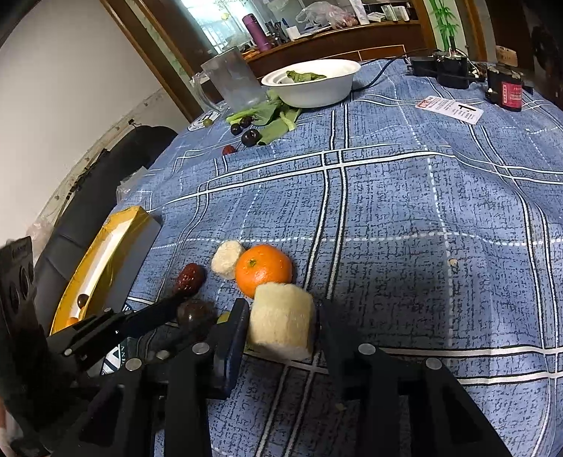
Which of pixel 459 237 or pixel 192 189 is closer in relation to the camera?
pixel 459 237

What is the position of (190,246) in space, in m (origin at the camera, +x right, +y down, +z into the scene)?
(-0.090, 0.017, 0.214)

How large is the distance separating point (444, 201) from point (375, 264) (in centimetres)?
7.0

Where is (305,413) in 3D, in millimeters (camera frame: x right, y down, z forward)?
(12, 94, 88)

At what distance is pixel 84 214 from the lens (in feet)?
2.68

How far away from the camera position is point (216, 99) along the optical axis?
1.16 meters

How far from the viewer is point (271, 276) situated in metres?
0.13

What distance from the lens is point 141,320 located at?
134 millimetres

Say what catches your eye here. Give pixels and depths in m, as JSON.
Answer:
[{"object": "pale cut chunk", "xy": [282, 322], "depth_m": 0.096}]

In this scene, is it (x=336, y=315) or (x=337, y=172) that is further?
(x=337, y=172)

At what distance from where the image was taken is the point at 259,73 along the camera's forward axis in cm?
93.4

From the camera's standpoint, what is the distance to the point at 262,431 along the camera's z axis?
87mm

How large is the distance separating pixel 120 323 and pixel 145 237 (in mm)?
147

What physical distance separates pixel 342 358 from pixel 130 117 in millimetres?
1717

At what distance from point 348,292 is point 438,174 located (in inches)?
4.20

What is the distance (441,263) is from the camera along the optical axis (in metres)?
0.10

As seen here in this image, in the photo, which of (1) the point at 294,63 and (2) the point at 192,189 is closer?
(2) the point at 192,189

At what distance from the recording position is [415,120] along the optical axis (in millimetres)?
199
